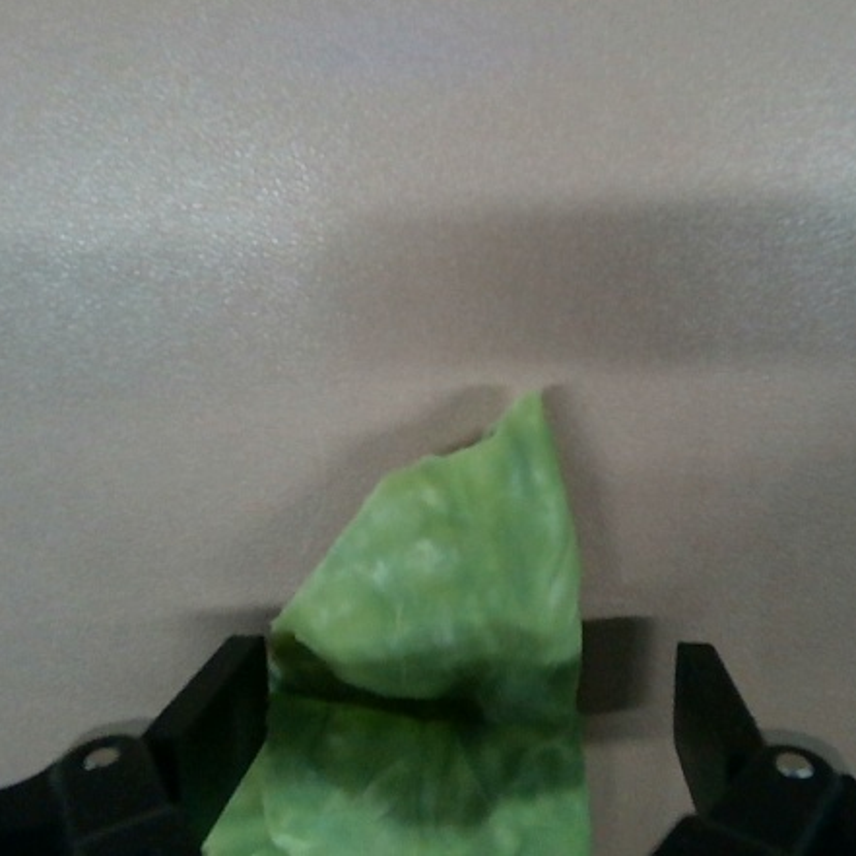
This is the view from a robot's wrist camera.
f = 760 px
Is the lettuce near (445,641) inside 8 centimetres of the manipulator's finger tips?
Yes

